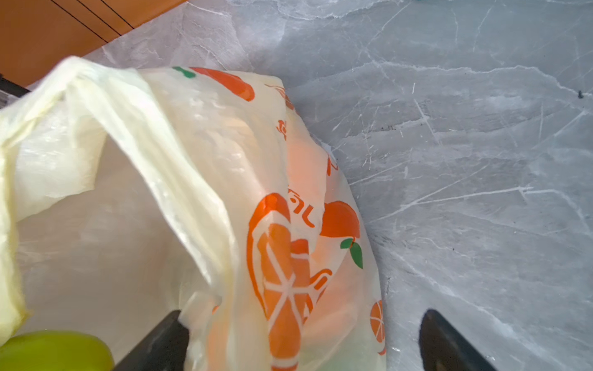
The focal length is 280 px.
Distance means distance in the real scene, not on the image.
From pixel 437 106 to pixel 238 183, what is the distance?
0.755 feet

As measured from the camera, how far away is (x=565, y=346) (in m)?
0.191

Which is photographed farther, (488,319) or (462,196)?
(462,196)

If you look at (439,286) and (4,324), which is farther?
(439,286)

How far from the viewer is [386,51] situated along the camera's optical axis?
29.8 cm

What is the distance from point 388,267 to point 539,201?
0.412 feet

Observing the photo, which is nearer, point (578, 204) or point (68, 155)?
point (68, 155)

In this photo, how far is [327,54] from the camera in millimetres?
329

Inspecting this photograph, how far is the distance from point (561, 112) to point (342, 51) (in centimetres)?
21.2

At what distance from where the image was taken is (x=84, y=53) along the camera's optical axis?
59.3 cm

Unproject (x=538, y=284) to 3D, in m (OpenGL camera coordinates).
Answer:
(0.175, -0.066, -0.204)

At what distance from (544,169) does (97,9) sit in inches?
27.81

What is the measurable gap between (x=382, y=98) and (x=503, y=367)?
0.227 metres

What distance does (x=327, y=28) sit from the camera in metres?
0.339

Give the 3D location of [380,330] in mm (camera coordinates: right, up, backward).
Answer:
(62, -98, -212)

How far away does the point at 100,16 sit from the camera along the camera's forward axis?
1.719 ft

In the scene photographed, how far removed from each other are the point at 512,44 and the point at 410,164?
0.465ft

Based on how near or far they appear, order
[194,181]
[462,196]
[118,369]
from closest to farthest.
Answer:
[118,369] < [194,181] < [462,196]

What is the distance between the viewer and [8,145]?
11.7 centimetres

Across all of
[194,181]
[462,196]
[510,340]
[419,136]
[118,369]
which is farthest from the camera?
[419,136]

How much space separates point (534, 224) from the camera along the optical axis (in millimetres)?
212

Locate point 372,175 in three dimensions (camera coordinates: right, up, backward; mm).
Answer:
(73, 10, -271)

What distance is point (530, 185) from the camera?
0.718ft
